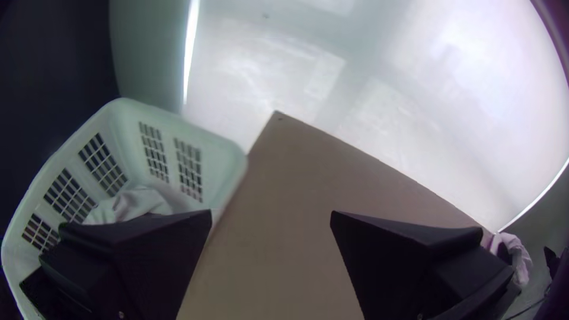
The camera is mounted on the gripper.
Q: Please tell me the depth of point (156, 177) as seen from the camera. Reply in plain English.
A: Point (156, 177) is at a depth of 531 mm.
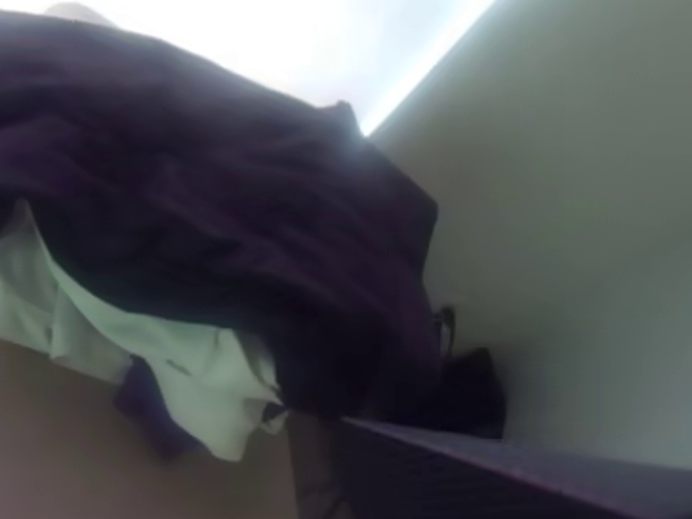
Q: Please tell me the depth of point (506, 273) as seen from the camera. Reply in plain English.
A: Point (506, 273) is at a depth of 1393 mm.
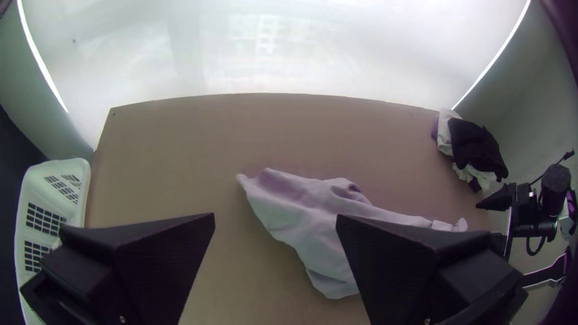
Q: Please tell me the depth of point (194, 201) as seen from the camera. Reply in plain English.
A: Point (194, 201) is at a depth of 348 mm.
